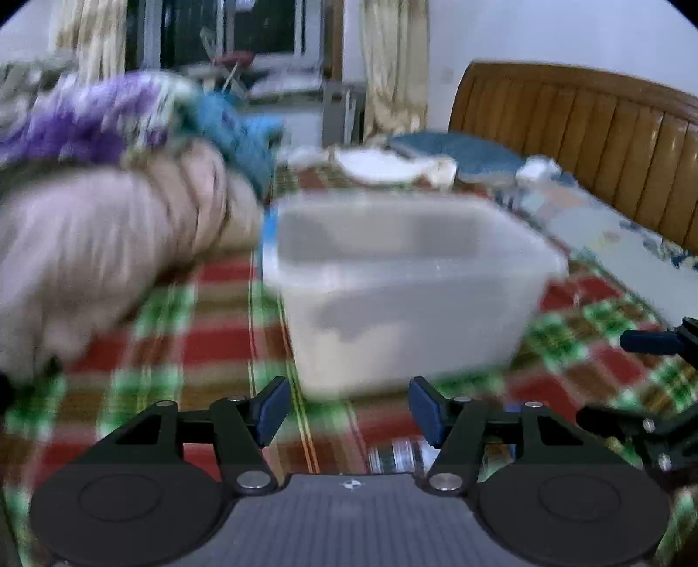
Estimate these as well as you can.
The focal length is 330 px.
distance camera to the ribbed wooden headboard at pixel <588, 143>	30.7 inches
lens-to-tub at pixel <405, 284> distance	9.3 inches
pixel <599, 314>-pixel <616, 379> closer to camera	pixel <616, 379>
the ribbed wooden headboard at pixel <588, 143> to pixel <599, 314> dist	31.3 inches
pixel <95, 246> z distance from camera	12.3 inches
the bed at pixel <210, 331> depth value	14.7 inches
